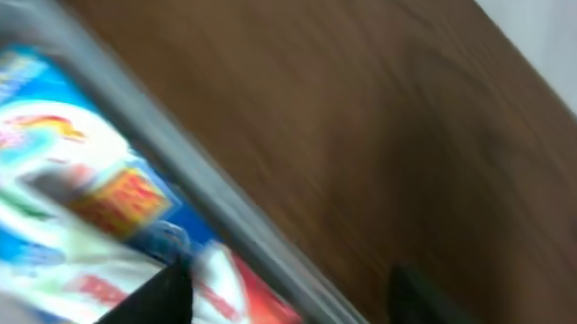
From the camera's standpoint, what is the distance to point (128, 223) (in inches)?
9.06

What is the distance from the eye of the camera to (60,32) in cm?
26.9

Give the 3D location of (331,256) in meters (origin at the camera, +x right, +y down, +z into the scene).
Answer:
(0.034, 0.073, 0.293)

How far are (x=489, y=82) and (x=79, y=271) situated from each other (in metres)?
0.375

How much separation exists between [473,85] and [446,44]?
47mm

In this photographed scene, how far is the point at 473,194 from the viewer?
33.6 cm

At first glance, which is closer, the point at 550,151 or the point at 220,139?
the point at 220,139

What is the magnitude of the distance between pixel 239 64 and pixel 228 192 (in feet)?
0.343

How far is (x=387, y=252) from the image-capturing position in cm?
30.5

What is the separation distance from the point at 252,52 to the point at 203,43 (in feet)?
0.129

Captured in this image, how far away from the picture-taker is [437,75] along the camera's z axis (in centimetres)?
35.1

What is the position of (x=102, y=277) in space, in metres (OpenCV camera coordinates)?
(-0.097, 0.060, 0.198)

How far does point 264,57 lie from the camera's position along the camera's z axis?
0.309m

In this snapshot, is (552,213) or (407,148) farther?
(552,213)

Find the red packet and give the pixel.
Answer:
(241, 304)

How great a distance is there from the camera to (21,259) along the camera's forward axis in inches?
7.76

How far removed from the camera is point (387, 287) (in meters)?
0.299

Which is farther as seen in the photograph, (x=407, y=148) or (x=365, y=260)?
(x=407, y=148)
